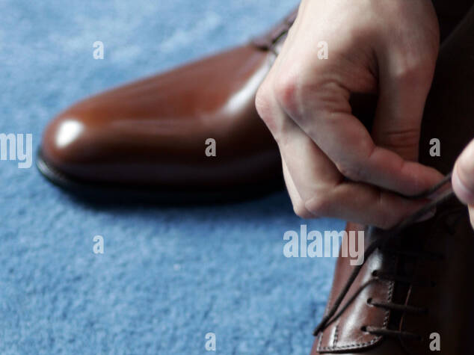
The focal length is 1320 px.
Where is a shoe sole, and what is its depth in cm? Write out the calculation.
Pixel: (151, 190)
Endpoints: (40, 173), (279, 187)
Size in the image = sqrt((279 - 40)^2 + (187 - 173)^2) = 239 px
Real size ≈ 14.8 cm
Depth = focal length * real size / size in the image = 1320 * 14.8 / 239 = 81.7 cm
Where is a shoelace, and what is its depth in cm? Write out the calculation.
Pixel: (381, 245)
Endpoints: (315, 334), (450, 173)
Size in the image = sqrt((450 - 315)^2 + (334 - 173)^2) = 210 px
Real size ≈ 10.1 cm
Depth = focal length * real size / size in the image = 1320 * 10.1 / 210 = 63.5 cm
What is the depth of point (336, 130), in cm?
57.1
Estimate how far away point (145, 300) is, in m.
0.76
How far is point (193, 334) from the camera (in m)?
0.74
